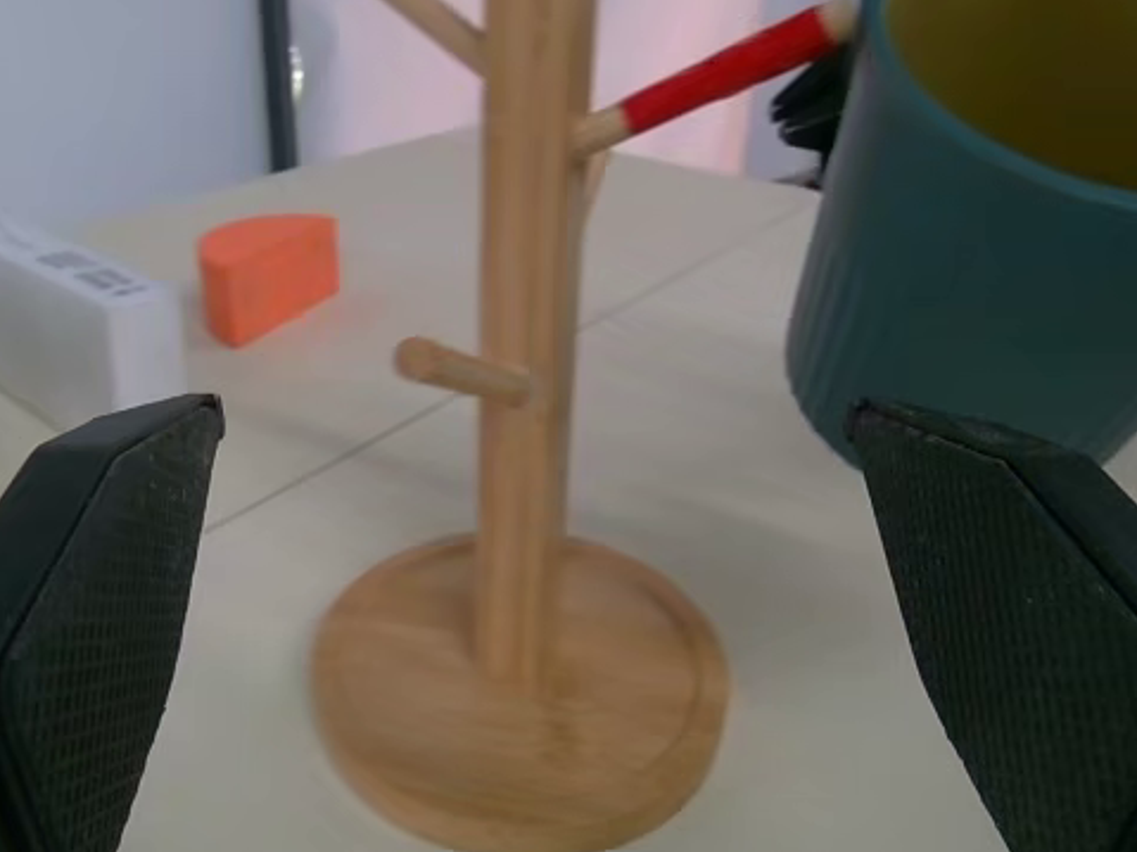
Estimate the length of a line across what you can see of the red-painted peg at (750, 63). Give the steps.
Physical span ≈ 6.1 cm
Edges: (577, 149), (854, 12)
Span in pixels = sqrt((854 - 577)^2 + (149 - 12)^2) = 309 px
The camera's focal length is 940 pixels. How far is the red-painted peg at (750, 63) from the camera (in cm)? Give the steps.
Distance = focal length * physical span / span in pixels = 940 * 6.1 / 309 = 18.6 cm
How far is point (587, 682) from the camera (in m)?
0.279
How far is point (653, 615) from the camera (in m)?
0.303
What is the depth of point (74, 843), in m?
0.065
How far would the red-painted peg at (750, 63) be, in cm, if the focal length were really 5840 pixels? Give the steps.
Distance = focal length * physical span / span in pixels = 5840 * 6.1 / 309 = 115.3 cm
